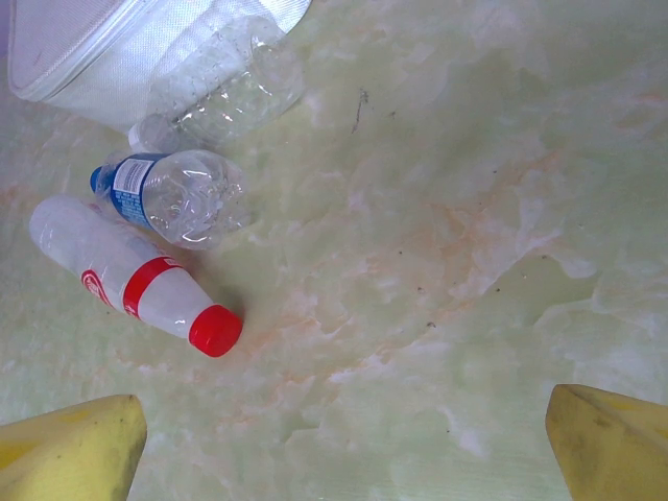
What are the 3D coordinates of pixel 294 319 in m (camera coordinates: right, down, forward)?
(-0.026, 0.042, 0.251)

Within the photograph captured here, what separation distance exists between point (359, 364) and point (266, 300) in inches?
3.03

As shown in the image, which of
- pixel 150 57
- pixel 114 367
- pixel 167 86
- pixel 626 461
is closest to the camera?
pixel 626 461

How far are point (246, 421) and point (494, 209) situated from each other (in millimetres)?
196

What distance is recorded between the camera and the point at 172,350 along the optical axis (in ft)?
0.995

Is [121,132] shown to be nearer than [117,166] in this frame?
No

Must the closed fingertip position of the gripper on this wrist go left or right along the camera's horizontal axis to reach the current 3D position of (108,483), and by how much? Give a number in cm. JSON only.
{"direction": "left", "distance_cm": 4.8}

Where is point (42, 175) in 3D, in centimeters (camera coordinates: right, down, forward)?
(-33.5, -8.6, 45.7)

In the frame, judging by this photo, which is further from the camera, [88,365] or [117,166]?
[88,365]

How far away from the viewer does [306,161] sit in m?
0.264

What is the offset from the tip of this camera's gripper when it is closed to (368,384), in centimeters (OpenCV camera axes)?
(1.6, 3.6, 12.7)

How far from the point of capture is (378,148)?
0.238 meters

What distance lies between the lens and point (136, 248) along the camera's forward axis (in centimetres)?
28.3

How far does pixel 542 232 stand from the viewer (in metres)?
0.187

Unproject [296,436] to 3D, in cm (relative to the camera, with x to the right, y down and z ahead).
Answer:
(-2.4, 10.9, 23.8)

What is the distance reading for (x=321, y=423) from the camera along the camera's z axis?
0.758 feet

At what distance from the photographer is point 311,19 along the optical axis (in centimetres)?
28.0

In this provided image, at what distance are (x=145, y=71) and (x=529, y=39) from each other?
24.4cm

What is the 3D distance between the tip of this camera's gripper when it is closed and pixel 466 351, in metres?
0.121

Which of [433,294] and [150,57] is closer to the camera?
[433,294]

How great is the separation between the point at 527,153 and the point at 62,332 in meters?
0.424

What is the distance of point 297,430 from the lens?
23.8 centimetres

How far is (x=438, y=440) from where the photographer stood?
19.7 centimetres

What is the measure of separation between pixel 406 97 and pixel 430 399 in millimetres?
165

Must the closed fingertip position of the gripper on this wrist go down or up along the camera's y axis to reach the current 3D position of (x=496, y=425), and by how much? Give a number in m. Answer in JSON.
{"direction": "down", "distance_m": 0.043}

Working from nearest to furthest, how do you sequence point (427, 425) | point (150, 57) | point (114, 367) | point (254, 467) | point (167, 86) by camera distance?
point (427, 425) → point (254, 467) → point (150, 57) → point (167, 86) → point (114, 367)

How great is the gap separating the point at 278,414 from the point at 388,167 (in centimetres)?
16.2
